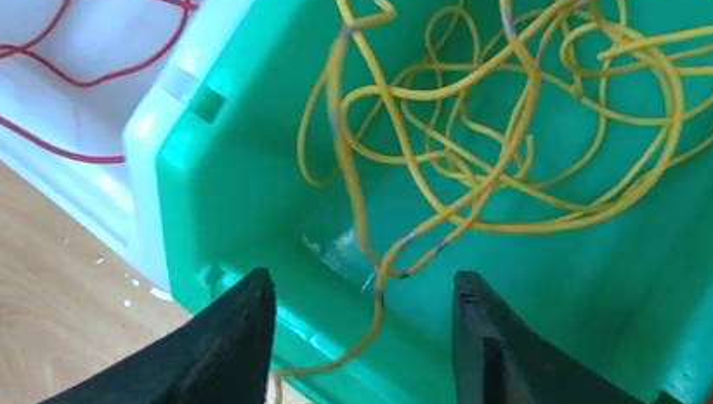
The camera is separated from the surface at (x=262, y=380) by 12.9 cm.
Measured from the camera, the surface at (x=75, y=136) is 21.9 cm away.
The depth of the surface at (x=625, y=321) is 20.8 cm.
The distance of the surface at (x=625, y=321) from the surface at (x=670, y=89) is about 6.7 cm.
